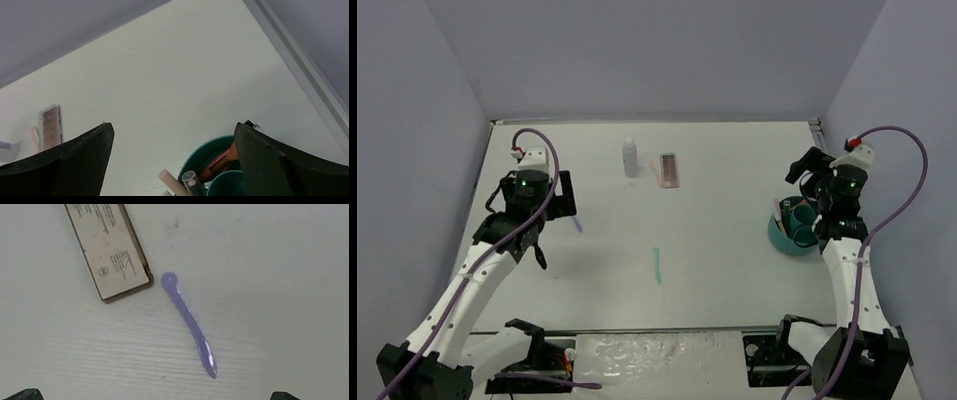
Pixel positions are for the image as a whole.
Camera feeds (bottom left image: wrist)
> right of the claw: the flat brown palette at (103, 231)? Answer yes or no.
No
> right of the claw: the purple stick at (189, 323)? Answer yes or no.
Yes
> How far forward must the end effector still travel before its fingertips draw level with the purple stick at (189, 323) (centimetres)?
~16.4cm
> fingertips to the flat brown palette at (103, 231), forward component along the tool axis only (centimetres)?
~22.9cm
